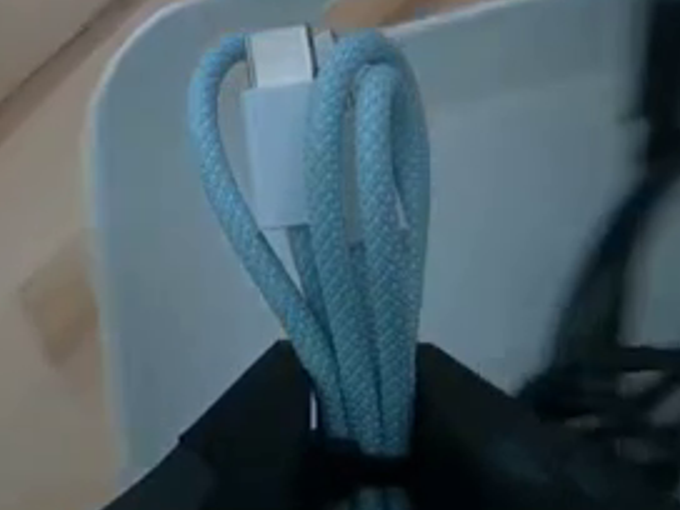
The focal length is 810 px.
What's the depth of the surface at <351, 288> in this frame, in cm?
9.1
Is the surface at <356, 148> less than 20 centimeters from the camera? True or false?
True
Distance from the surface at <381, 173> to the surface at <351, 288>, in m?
0.013
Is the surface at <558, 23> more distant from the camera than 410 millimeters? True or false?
False
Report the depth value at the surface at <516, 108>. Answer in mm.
193
